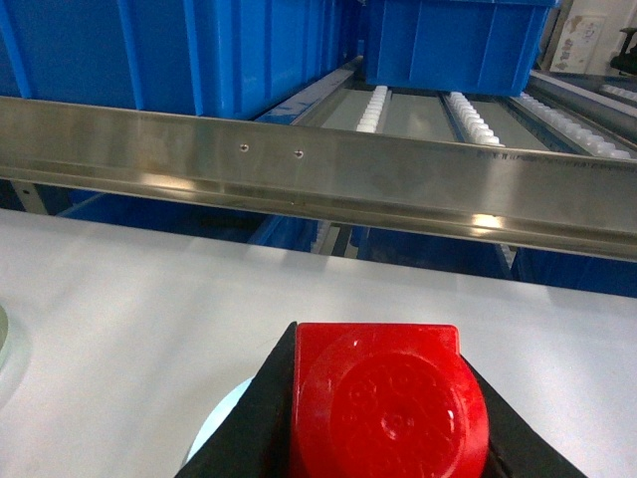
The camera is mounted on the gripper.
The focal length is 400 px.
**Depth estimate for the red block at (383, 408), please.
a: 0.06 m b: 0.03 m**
a: 0.06 m

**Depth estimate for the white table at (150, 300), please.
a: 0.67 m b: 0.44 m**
b: 0.44 m

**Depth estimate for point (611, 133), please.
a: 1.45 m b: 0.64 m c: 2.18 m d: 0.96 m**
b: 0.64 m

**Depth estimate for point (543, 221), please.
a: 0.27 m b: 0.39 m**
b: 0.39 m

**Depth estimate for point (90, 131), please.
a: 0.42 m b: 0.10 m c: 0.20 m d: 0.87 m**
a: 0.42 m

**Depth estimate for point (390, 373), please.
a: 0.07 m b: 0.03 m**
a: 0.07 m

